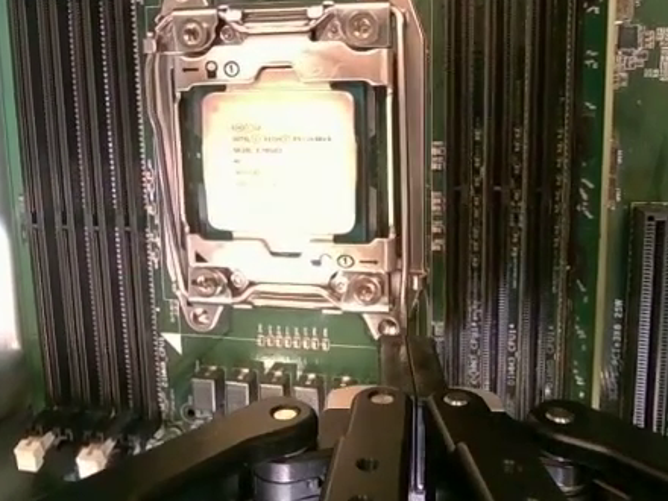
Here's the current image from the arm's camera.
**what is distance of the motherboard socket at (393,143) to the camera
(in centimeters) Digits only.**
15.6

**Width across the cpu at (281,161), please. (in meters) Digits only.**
0.042

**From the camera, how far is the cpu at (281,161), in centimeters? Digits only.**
15.9

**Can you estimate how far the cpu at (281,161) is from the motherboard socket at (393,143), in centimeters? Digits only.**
3.0

